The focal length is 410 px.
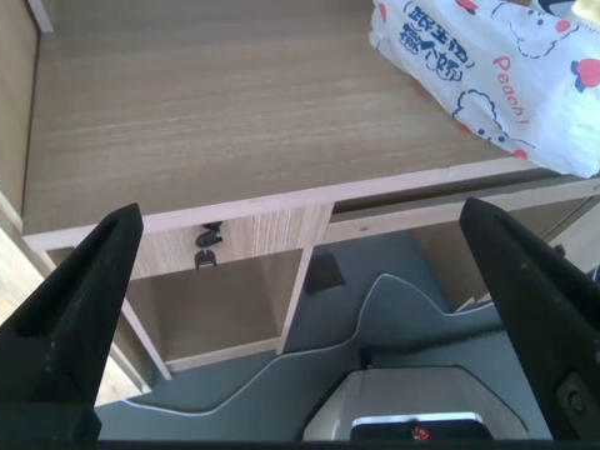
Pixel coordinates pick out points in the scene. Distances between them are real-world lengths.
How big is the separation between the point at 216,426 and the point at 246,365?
14.8 centimetres

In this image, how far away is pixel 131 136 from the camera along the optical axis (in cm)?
41.4

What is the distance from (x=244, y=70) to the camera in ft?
1.651

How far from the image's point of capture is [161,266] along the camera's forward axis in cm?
44.6

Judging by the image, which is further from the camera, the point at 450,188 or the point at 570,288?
the point at 450,188

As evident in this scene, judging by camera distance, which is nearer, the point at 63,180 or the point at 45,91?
the point at 63,180

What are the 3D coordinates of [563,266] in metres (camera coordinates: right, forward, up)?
(0.061, 0.102, -0.010)

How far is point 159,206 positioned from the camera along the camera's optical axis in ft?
1.205

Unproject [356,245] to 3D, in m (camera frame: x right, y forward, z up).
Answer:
(0.160, 1.198, -0.060)

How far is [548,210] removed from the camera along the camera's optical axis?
0.792m

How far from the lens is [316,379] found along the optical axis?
0.965 metres

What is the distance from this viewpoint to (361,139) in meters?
0.457

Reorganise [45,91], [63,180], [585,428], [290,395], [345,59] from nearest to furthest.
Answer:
[585,428], [63,180], [45,91], [345,59], [290,395]

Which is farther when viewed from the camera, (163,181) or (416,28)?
(416,28)

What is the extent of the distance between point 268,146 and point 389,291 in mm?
785

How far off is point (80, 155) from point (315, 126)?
24.8 cm

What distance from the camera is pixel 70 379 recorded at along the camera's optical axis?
8.0 cm

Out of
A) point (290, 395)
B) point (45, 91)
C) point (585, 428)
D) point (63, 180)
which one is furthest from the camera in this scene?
point (290, 395)

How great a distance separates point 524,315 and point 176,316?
0.857 meters

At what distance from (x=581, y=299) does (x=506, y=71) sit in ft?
1.254

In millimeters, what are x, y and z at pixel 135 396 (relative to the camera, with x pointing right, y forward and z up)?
(-371, 886, -389)

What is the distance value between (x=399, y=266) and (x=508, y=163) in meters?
0.721

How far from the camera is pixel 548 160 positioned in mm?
448
